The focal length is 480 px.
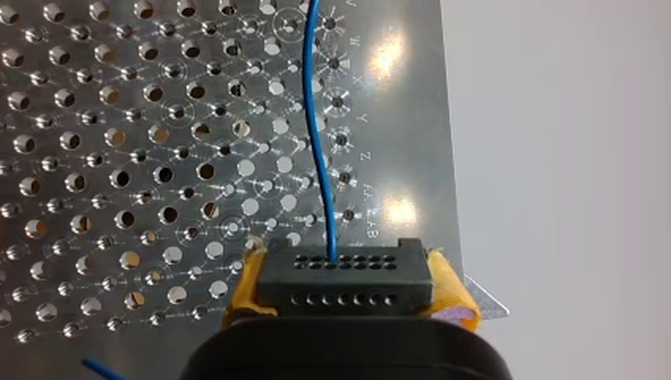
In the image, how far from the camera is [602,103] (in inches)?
11.61

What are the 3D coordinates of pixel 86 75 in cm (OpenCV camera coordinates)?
(-12.0, -6.1, 22.8)

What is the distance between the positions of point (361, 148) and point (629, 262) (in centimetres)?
19.1

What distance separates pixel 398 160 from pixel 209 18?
0.120m

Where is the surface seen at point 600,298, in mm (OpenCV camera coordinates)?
(165, 60, 301)

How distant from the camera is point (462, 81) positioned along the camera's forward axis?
27.6cm

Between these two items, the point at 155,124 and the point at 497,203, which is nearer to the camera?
the point at 155,124

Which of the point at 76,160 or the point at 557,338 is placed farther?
the point at 557,338

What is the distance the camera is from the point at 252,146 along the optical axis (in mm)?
243

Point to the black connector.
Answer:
[344, 274]

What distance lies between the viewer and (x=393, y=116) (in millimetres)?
256

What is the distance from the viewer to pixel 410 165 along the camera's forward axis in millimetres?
259

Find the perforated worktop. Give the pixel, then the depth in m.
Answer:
(119,159), 0.232 m

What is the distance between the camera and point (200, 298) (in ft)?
0.788

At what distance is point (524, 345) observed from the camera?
293mm

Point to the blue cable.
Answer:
(314, 133)

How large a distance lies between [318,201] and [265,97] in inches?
2.37

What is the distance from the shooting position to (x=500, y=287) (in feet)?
0.945

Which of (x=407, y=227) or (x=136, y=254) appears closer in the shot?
(x=136, y=254)

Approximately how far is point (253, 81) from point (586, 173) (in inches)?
8.16
